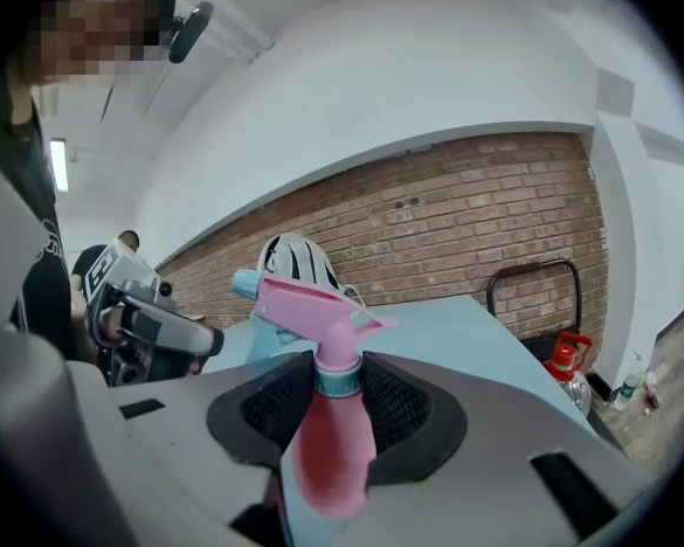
Measured from the camera, the spot at pixel column 278, row 271 is 616 mm away.
As far as I can tell, the spot at pixel column 338, row 260 is 890 mm from the camera.
The vector from the spot at pixel column 278, row 271 to the spot at pixel column 186, row 186 has a length of 1514 mm.
Along the camera's viewing axis, the spot at pixel column 446, row 241 is 702 mm out.
Out of the spot at pixel column 418, row 139 and the spot at pixel column 186, row 186, closest to the camera is the spot at pixel column 418, row 139.
